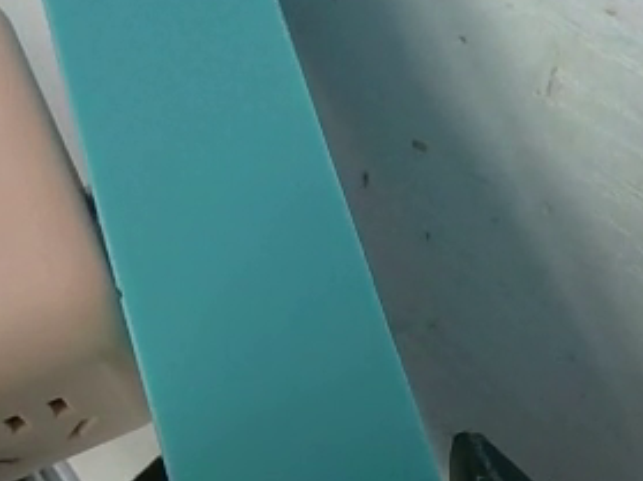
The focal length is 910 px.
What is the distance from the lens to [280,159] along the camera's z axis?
11.6 cm

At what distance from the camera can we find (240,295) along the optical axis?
0.110 metres

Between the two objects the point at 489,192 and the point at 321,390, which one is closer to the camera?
the point at 321,390

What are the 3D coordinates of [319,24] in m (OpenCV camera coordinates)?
(0.000, -0.037, 0.160)

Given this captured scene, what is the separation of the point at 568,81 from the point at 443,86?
2.3cm

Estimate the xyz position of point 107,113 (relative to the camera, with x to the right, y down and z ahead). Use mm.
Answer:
(-27, -16, 119)

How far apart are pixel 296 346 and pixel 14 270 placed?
0.036m

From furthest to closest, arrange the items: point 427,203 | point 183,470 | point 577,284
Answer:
point 427,203
point 577,284
point 183,470

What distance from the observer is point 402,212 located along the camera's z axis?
0.153 metres

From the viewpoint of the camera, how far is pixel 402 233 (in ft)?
0.506

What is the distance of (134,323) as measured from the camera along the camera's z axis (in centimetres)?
10.9

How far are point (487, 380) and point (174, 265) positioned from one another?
0.194ft

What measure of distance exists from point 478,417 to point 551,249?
34mm

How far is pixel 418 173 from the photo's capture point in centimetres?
14.9

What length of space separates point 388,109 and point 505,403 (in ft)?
0.169

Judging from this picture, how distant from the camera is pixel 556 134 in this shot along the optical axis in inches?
4.99

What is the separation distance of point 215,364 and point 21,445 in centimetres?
4.3

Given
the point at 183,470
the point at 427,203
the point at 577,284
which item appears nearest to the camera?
the point at 183,470

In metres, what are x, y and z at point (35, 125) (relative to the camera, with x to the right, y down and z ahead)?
(-0.038, -0.015, 0.123)

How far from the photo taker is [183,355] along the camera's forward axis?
0.354 feet

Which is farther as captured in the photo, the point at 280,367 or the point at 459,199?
the point at 459,199

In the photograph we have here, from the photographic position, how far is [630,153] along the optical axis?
118mm
